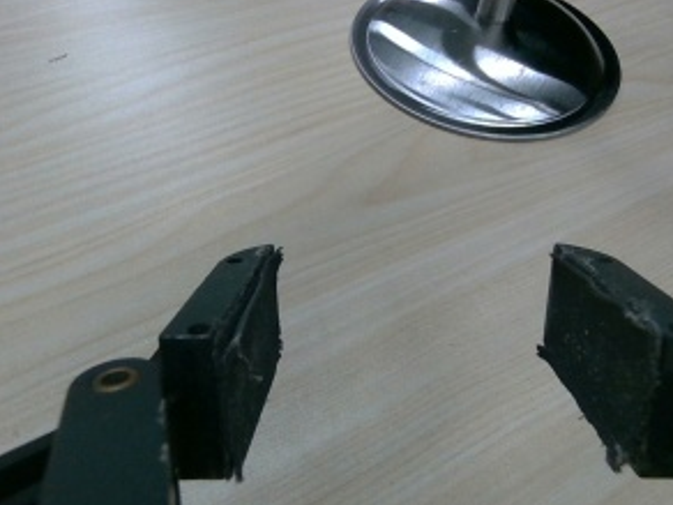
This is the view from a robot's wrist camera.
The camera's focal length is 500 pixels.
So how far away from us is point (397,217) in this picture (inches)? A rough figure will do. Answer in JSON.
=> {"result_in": 8}
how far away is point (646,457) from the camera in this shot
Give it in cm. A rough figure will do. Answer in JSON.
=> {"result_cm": 7}
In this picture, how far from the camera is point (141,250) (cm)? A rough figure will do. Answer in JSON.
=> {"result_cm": 20}
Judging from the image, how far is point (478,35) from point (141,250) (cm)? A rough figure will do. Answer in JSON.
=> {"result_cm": 21}
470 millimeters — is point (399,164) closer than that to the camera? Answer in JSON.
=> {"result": true}
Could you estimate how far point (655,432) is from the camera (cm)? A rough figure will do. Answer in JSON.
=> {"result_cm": 7}
